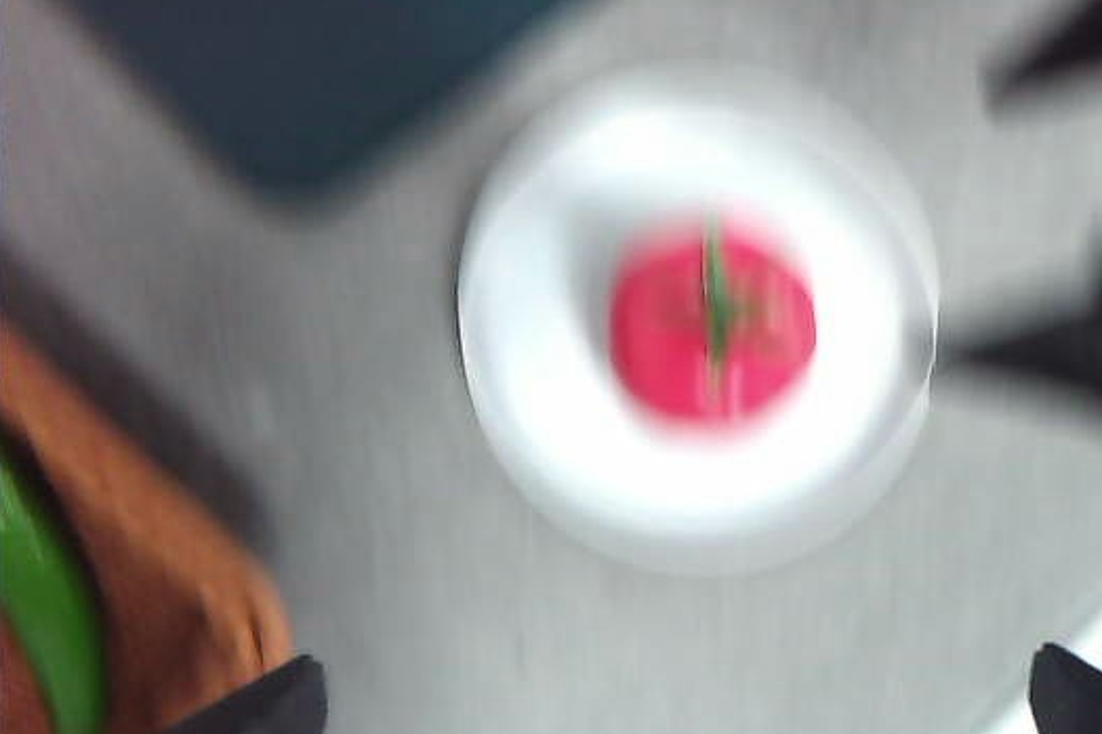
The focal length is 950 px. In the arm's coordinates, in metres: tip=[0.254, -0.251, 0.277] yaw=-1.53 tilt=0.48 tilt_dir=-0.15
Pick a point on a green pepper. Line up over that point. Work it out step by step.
Green pepper: pixel (43, 587)
Where the gripper would land: (621, 592)
Error right in the image ≈ -0.194 m
Error up in the image ≈ 0.005 m
Image right, in the arm's axes = (cos(yaw), sin(yaw)) = (cos(-1.53), sin(-1.53)) = (0.041, -0.999)
Image up, in the arm's axes = (-sin(yaw), cos(yaw)) = (0.999, 0.041)
Move = error right × image right + error up × image up = -0.194 × (0.041, -0.999) + 0.005 × (0.999, 0.041) = (-0.003, 0.194) m
Goal = tip + move = (0.254, -0.251) + (-0.003, 0.194) = (0.251, -0.057) m
Length of the move = √((-0.003)² + 0.194²) = 0.194 m
Lined up before the move (within 0.02 m)? 0.194 ≥ 0.02, so no
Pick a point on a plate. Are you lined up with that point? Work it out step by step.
Plate: pixel (669, 141)
Where the gripper would land: (621, 592)
Error right in the image ≈ 0.017 m
Error up in the image ≈ 0.177 m
Image right, in the arm's axes = (cos(yaw), sin(yaw)) = (cos(-1.53), sin(-1.53)) = (0.041, -0.999)
Image up, in the arm's axes = (-sin(yaw), cos(yaw)) = (0.999, 0.041)
Move = error right × image right + error up × image up = 0.017 × (0.041, -0.999) + 0.177 × (0.999, 0.041) = (0.178, -0.010) m
Goal = tip + move = (0.254, -0.251) + (0.178, -0.010) = (0.432, -0.261) m
Length of the move = √(0.178² + (-0.010)²) = 0.178 m
Lined up (within 0.02 m)? 0.178 ≥ 0.02, so no
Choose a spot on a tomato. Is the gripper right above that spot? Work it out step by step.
Tomato: pixel (711, 310)
Where the gripper would land: (621, 592)
Error right in the image ≈ 0.031 m
Error up in the image ≈ 0.104 m
Image right, in the arm's axes = (cos(yaw), sin(yaw)) = (cos(-1.53), sin(-1.53)) = (0.041, -0.999)
Image up, in the arm's axes = (-sin(yaw), cos(yaw)) = (0.999, 0.041)
Move = error right × image right + error up × image up = 0.031 × (0.041, -0.999) + 0.104 × (0.999, 0.041) = (0.105, -0.027) m
Goal = tip + move = (0.254, -0.251) + (0.105, -0.027) = (0.359, -0.278) m
Length of the move = √(0.105² + (-0.027)²) = 0.108 m
Lined up (within 0.02 m)? 0.108 ≥ 0.02, so no
